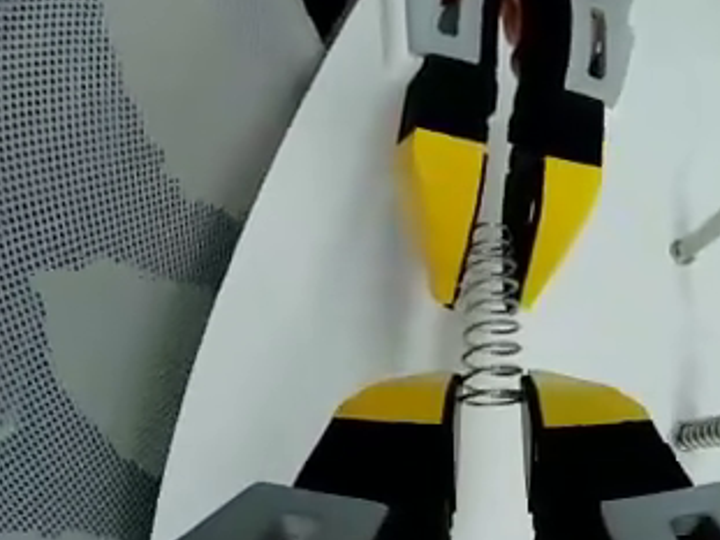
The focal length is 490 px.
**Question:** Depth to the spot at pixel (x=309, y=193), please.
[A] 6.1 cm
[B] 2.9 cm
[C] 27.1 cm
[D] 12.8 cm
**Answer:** [C] 27.1 cm

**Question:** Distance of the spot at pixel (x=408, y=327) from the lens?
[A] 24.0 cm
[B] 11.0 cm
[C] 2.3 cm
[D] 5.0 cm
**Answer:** [A] 24.0 cm

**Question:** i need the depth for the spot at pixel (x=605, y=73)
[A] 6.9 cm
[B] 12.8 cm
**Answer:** [B] 12.8 cm

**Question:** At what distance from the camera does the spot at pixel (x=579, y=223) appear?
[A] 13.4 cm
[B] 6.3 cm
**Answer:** [A] 13.4 cm

